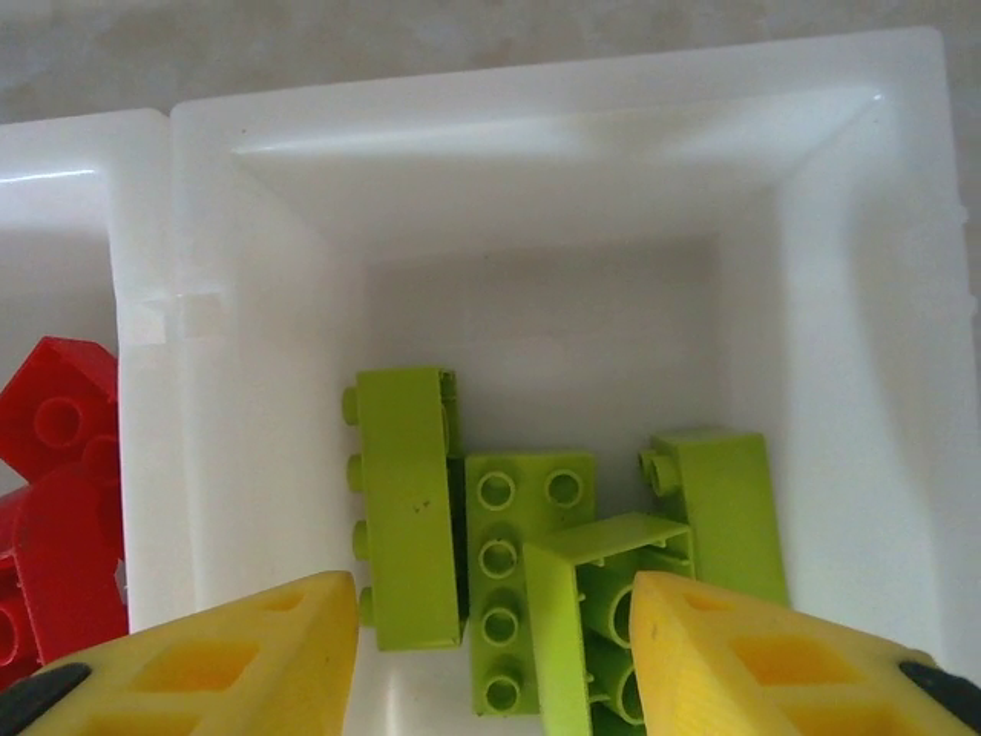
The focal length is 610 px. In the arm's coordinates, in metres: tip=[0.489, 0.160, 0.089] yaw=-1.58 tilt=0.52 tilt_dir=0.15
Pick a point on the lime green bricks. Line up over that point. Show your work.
Lime green bricks: at (529, 583)
Where the gripper would land: (512, 538)
Offset right in the picture ~ 0.004 m
Offset up in the picture ~ -0.007 m
Picture right, in the arm's axes = (cos(yaw), sin(yaw)) = (cos(-1.58), sin(-1.58)) = (-0.009, -1.000)
Picture up, in the arm's axes = (-sin(yaw), cos(yaw)) = (1.000, -0.009)
Move = offset right * picture right + offset up * picture up = 0.004 * (-0.009, -1.000) + (-0.007) * (1.000, -0.009) = (-0.007, -0.004) m
Target = tip + move = (0.489, 0.160) + (-0.007, -0.004) = (0.482, 0.156) m
Length of the move = sqrt((-0.007)**2 + (-0.004)**2) = 0.008 m
Lined up to begin with (within 0.02 m)? 0.008 < 0.02, so yes
